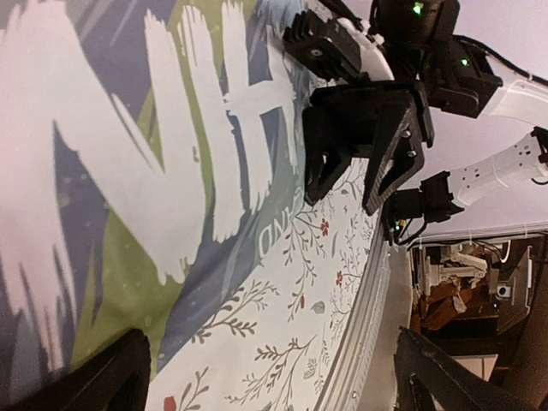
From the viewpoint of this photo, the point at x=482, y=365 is 2732 mm away.
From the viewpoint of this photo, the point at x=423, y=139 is 216 mm away.
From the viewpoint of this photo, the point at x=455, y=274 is 1235 mm away.
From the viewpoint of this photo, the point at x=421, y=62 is 234 mm away.
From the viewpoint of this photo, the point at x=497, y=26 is 447 mm away.
